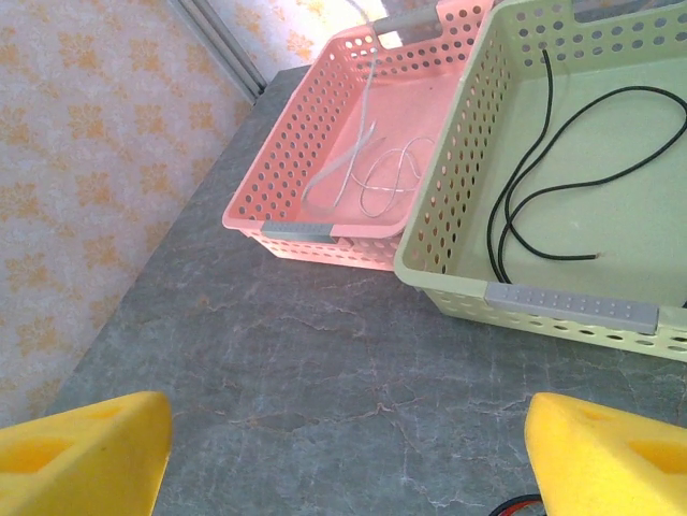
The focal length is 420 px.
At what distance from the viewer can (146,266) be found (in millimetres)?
604

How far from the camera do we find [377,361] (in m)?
0.341

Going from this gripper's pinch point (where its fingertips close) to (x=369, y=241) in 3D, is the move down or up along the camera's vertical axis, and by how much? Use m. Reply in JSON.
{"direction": "up", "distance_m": 0.046}

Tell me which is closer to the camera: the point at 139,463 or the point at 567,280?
the point at 139,463

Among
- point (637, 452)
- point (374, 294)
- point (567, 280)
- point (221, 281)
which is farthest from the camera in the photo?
point (221, 281)

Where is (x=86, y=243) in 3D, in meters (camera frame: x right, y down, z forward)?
(-0.386, -0.016, 0.615)

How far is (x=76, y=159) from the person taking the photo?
59.2cm

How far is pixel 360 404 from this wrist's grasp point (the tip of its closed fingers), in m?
0.250

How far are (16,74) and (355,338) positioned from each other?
1.801 feet

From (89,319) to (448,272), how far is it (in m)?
0.565

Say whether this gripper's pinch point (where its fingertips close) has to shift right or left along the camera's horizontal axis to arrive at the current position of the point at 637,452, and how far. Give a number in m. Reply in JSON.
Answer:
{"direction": "right", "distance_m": 0.048}

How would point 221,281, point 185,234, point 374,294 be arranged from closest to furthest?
point 374,294 → point 221,281 → point 185,234

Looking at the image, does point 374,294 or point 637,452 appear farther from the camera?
point 374,294

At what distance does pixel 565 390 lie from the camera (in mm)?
265

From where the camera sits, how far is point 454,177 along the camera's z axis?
0.332 meters

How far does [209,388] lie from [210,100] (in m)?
0.533

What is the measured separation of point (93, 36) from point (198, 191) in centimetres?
25.5

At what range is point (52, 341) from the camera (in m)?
0.596

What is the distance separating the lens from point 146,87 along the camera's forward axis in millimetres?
653

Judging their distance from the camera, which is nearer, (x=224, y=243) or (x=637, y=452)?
(x=637, y=452)

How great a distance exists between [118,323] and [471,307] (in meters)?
0.482

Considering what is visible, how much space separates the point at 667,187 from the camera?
298 mm

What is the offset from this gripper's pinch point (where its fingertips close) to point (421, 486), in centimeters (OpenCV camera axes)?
(4.8, 11.8, 18.2)

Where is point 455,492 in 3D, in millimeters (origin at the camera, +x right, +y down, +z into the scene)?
(68, 151, 264)

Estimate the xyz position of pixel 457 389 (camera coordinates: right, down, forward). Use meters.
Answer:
(0.078, 0.096, 0.298)

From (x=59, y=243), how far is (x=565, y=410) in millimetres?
681

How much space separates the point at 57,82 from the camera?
56.3 centimetres
